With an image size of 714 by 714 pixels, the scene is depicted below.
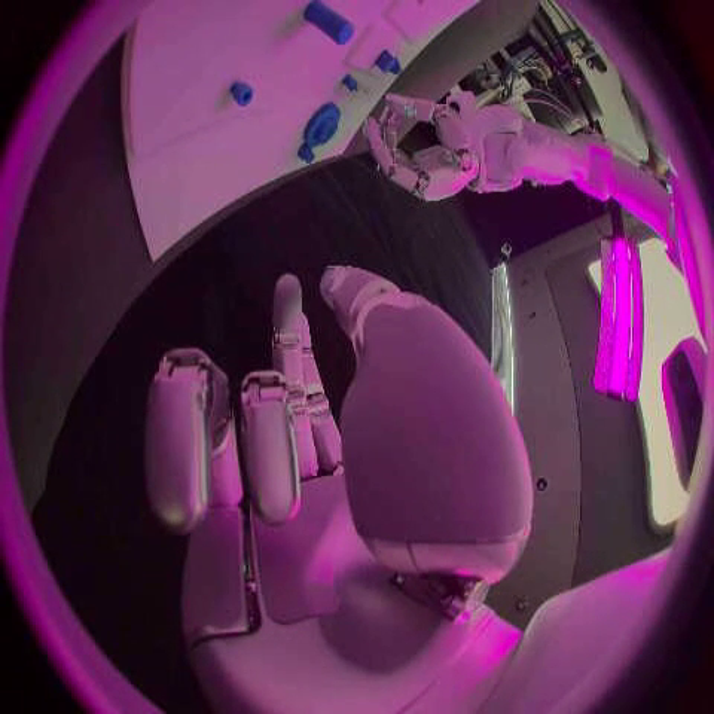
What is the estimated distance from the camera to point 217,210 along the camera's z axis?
0.610ft

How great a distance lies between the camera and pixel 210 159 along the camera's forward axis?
0.120 m

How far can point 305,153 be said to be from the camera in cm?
22.9

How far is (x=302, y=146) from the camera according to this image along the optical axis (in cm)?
22.0

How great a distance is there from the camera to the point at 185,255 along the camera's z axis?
0.186 meters

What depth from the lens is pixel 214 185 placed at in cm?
15.0
